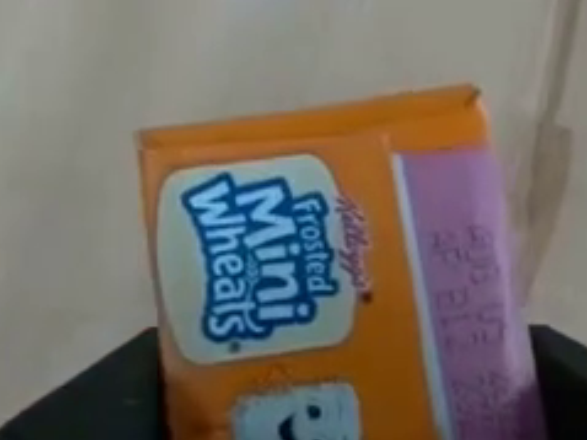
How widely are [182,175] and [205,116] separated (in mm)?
130

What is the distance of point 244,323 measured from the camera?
8.9 cm

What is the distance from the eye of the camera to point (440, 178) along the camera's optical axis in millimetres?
94

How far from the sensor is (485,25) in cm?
23.4

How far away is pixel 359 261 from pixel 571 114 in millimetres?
160

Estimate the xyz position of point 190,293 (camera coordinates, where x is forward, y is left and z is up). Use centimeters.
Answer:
(9.1, 1.2, -0.8)

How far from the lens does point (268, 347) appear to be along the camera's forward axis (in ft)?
0.29

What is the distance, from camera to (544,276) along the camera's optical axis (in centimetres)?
21.9

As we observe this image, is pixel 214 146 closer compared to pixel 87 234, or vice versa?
pixel 214 146

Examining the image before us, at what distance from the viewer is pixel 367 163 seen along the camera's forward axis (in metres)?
0.09

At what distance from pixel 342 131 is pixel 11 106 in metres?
0.15

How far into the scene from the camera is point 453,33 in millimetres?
232

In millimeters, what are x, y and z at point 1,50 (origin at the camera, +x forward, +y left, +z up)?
(220, 80, 46)

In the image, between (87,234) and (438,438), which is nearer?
(438,438)

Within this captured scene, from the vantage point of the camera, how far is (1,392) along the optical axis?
0.20 metres

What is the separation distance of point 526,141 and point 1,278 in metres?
0.15

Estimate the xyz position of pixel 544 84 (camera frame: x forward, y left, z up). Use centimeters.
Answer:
(23.1, -7.1, 3.9)

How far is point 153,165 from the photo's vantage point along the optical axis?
3.74 inches

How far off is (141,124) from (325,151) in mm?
134

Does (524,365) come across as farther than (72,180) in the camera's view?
No

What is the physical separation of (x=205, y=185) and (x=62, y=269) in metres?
0.13
